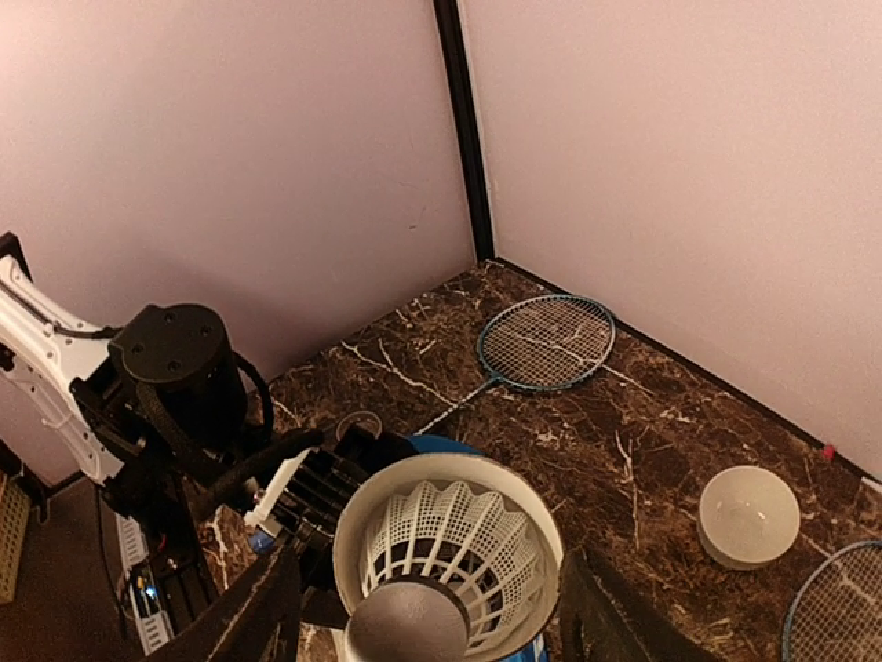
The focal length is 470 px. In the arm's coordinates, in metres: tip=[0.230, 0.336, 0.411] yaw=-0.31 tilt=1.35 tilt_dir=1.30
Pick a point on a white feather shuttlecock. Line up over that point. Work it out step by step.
White feather shuttlecock: at (455, 537)
Where the gripper would land: (444, 605)
Gap right in the image ≈ 0.003 m
Gap up in the image ≈ 0.023 m
Image right, in the arm's axes = (cos(yaw), sin(yaw)) = (cos(-0.31), sin(-0.31)) = (0.952, -0.305)
Image up, in the arm's axes = (-sin(yaw), cos(yaw)) = (0.305, 0.952)
Move = gap right × image right + gap up × image up = 0.003 × (0.952, -0.305) + 0.023 × (0.305, 0.952) = (0.010, 0.021) m
New position = tip + move = (0.230, 0.336) + (0.010, 0.021) = (0.240, 0.357) m
Distance to move = √(0.010² + 0.021²) = 0.023 m
Already lined up (within 0.02 m)? 0.023 ≥ 0.02, so no
